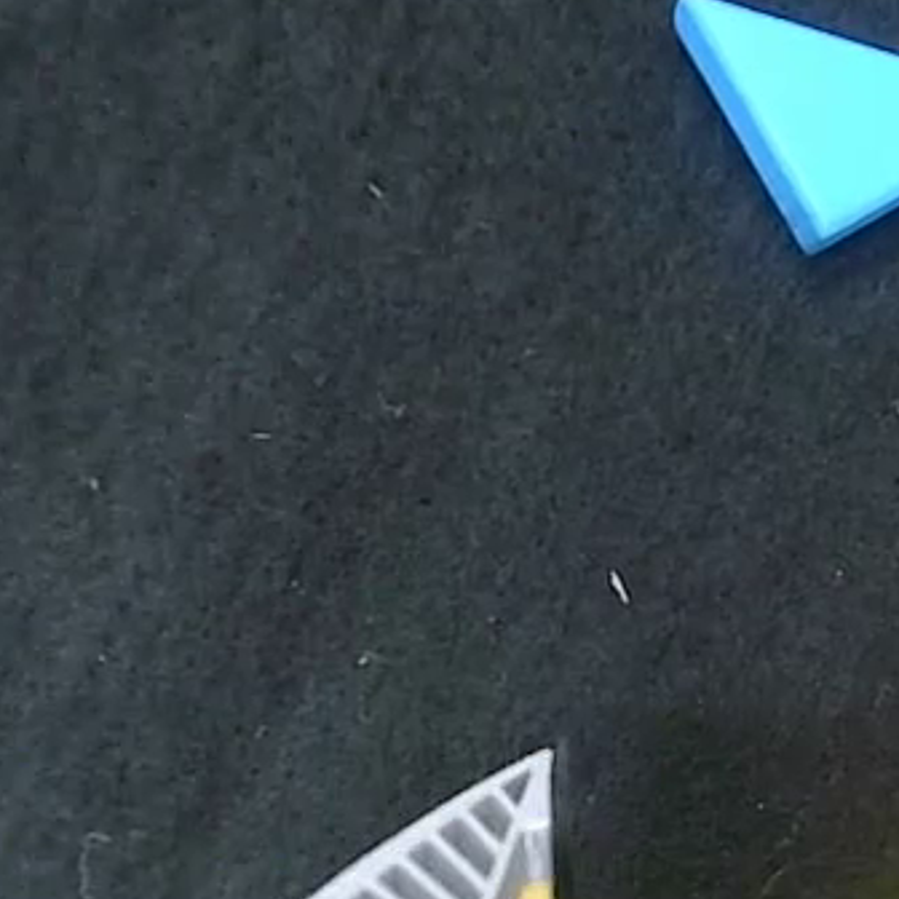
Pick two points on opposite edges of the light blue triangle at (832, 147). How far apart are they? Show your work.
Actual size ≈ 2.5 cm
Endpoints: (800, 249), (865, 44)
Size in pixels = √((865 - 800)² + (249 - 44)²) = 215 px
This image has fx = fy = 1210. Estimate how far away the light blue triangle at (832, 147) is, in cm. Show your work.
Distance from the camera = focal length × actual size / size in pixels = 1210 × 2.5 / 215 = 14.1 cm
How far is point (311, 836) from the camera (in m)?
0.14
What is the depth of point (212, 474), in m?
0.14
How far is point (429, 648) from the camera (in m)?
0.15
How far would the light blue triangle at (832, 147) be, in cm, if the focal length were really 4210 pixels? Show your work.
Distance from the camera = focal length × actual size / size in pixels = 4210 × 2.5 / 215 = 49.0 cm
